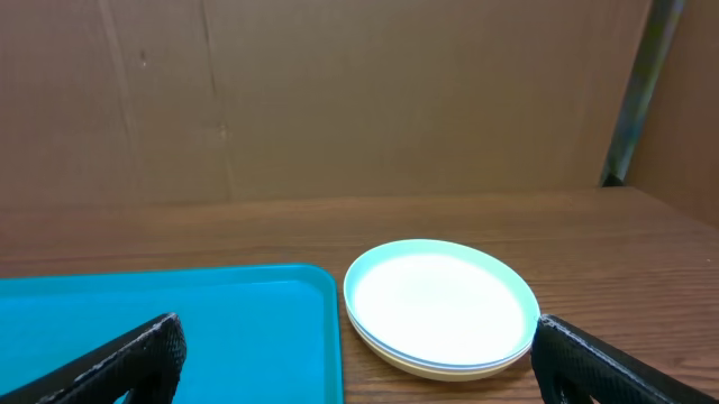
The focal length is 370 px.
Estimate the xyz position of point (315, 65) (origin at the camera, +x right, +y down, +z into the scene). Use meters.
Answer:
(-0.063, -0.206, 0.554)

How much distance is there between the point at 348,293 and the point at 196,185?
39.5 cm

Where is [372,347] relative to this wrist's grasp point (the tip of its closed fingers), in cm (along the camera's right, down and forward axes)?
(1.4, 8.9, 21.1)

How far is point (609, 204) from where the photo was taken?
56.6 centimetres

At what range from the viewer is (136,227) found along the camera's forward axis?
0.544 metres

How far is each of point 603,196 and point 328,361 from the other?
21.05 inches

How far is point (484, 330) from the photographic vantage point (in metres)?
0.335

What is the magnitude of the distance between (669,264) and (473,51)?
377 millimetres

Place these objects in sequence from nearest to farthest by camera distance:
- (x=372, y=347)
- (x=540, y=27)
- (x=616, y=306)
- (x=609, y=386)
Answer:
(x=609, y=386), (x=372, y=347), (x=616, y=306), (x=540, y=27)

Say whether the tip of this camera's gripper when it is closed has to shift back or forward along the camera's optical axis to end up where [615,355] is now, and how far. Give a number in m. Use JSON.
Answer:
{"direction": "back", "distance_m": 0.025}

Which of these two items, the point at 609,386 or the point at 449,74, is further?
the point at 449,74

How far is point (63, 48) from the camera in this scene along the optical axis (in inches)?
20.99

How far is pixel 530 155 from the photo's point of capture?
619mm

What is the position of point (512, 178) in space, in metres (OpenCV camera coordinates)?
(0.273, -0.038, 0.635)

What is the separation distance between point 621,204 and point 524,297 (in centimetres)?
33.9

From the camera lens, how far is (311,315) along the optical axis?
0.361 metres

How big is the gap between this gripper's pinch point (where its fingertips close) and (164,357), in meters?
0.046

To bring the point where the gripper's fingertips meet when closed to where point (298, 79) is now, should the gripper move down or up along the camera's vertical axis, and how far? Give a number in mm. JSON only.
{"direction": "up", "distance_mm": 222}

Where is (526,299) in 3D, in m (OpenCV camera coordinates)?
(0.165, 0.096, 0.351)

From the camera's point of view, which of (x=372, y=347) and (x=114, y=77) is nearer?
(x=372, y=347)

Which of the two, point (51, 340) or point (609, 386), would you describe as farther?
point (51, 340)

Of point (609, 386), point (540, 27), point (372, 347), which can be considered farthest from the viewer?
point (540, 27)

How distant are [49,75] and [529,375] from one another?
2.410 feet

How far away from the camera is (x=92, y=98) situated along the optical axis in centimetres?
56.1

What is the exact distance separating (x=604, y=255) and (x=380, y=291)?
287mm

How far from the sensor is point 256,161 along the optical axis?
0.610m

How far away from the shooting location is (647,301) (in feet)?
1.204
